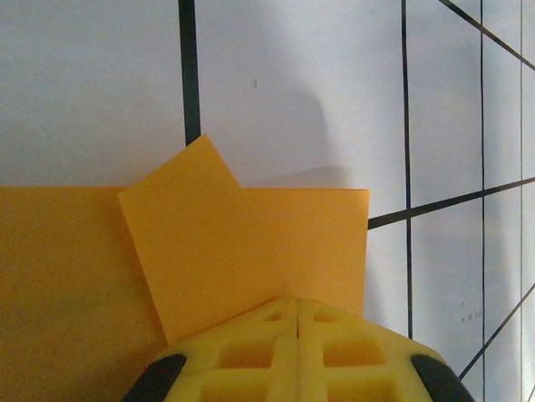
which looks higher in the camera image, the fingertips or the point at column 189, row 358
the fingertips

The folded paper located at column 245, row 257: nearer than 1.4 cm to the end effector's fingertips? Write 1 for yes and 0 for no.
0

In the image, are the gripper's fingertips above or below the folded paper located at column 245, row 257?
below

